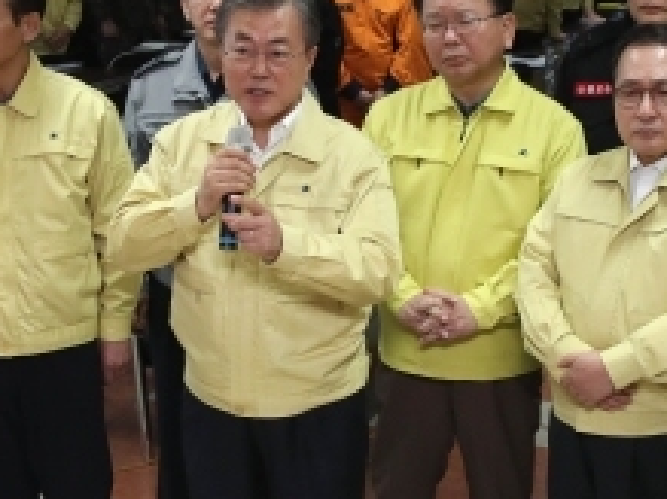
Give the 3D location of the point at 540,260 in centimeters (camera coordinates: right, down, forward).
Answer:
(39, 2, 285)

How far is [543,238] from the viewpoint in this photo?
112 inches

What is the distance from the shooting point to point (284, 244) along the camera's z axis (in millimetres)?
2504

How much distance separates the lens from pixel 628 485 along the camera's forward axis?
2740mm

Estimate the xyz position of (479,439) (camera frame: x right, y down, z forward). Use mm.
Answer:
(303, 396, 3084)

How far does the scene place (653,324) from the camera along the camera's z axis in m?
2.64

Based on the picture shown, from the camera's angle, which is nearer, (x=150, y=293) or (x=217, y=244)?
(x=217, y=244)

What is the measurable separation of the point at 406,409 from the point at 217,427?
21.1 inches

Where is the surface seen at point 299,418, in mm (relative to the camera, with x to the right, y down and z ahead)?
(-61, 307, 2690)

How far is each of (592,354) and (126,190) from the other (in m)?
0.98

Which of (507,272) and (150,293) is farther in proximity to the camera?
(150,293)

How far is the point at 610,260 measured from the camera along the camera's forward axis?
108 inches

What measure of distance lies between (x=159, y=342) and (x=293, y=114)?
1.06 metres

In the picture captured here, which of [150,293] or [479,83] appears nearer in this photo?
[479,83]

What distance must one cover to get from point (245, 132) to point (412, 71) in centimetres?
334

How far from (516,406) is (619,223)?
53 centimetres

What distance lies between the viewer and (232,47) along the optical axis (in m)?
2.61

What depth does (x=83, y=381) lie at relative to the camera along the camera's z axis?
124 inches

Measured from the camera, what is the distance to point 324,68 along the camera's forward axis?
490cm

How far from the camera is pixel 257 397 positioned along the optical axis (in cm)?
266

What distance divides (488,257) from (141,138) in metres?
1.02
